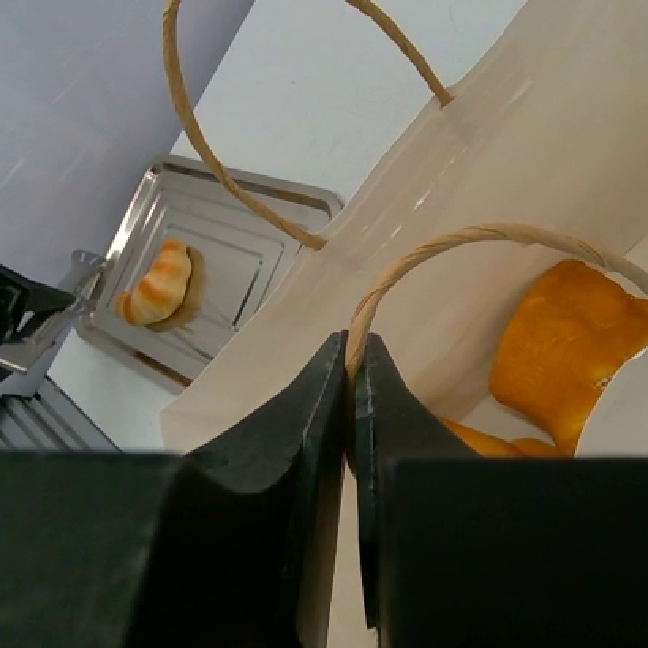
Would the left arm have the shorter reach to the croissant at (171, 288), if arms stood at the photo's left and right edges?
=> Yes.
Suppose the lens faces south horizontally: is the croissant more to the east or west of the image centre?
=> East.
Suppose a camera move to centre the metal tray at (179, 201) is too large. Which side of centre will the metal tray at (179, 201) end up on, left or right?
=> Right.
